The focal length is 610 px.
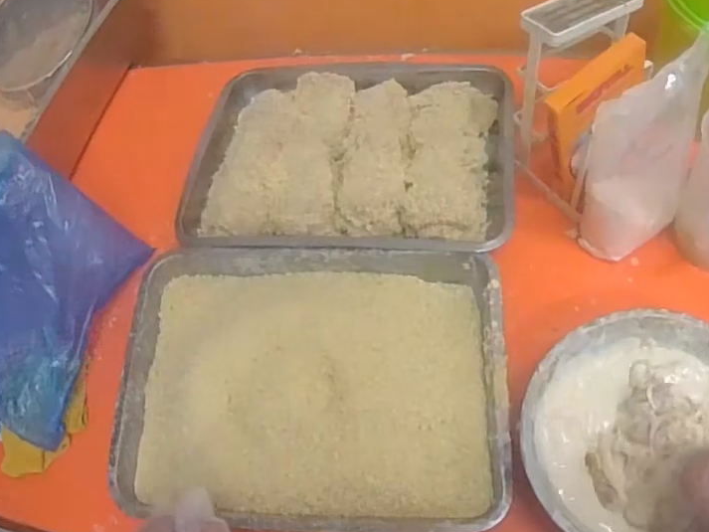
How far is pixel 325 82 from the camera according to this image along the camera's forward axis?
0.778 meters

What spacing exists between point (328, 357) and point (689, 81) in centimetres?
41.5

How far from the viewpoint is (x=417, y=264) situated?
624 millimetres

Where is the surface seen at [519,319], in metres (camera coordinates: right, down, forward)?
(0.167, 0.055, 0.604)

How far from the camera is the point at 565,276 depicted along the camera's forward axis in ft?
2.045

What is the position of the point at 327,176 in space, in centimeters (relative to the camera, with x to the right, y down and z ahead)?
(-3.2, -10.0, 69.3)

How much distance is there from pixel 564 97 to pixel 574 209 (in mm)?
178

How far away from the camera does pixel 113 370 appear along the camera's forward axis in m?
0.649

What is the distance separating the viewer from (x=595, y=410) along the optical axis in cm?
50.9

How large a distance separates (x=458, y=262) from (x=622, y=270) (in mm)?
181

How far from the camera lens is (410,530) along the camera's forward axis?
1.566 ft

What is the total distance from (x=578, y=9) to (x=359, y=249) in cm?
32.8

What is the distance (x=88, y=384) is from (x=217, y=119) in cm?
36.4

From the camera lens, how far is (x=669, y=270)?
0.603m

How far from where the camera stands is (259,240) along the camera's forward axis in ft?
2.144

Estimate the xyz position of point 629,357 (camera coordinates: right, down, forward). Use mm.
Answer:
(260, 90, 539)

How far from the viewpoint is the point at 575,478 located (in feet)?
1.535
